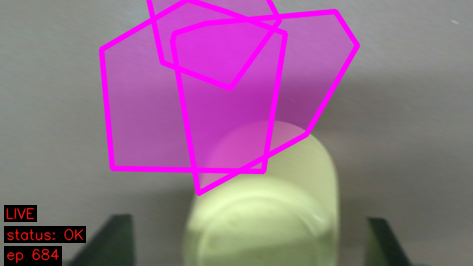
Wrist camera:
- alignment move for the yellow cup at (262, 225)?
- right 4 millimetres, up 12 millimetres
